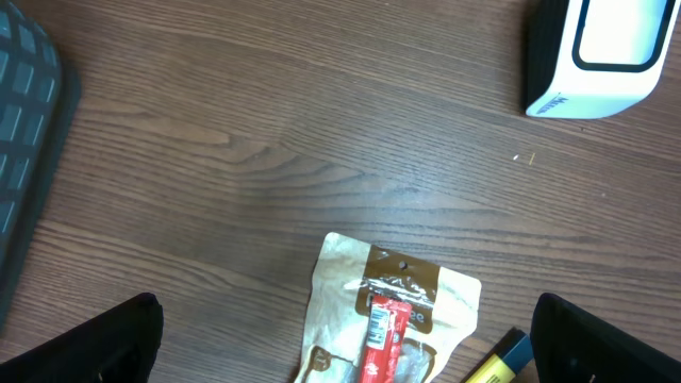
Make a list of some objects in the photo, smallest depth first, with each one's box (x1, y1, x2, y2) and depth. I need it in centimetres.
dark green plastic basket: [0, 0, 80, 326]; 27.4 cm
red packet: [359, 296, 412, 383]; 29.1 cm
white plastic bag: [296, 233, 481, 383]; 31.5 cm

